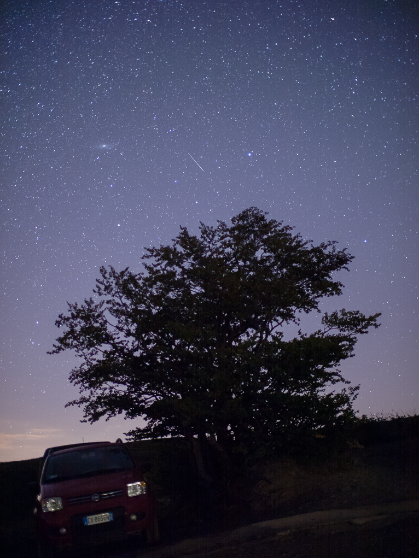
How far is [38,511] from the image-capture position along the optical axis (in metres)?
7.92

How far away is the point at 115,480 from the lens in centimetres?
798

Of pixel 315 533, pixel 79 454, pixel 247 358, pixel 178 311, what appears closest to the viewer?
pixel 315 533

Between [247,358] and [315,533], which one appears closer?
[315,533]

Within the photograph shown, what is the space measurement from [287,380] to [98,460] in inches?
166

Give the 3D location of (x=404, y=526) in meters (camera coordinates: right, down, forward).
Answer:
(2.40, 3.04, 6.14)

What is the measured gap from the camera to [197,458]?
12197 mm

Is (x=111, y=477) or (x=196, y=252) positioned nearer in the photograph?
(x=111, y=477)

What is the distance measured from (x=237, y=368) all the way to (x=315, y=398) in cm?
175

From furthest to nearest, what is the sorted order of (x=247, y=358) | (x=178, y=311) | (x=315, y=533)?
(x=178, y=311), (x=247, y=358), (x=315, y=533)

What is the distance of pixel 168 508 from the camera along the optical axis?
13.4 metres

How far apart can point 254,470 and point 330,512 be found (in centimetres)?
401

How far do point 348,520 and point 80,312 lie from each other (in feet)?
27.4

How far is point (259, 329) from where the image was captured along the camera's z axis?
13.1 metres

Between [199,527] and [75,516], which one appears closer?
[75,516]

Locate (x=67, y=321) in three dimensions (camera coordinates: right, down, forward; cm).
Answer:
(-370, 111, 1299)

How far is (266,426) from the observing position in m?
10.8

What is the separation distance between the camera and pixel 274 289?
12.6 meters

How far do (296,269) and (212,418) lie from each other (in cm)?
504

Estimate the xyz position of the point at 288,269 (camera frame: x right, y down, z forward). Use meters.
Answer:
(2.19, -0.27, 13.84)

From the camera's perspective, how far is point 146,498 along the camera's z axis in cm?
802

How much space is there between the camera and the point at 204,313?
41.1 feet

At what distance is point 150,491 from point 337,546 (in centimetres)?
347
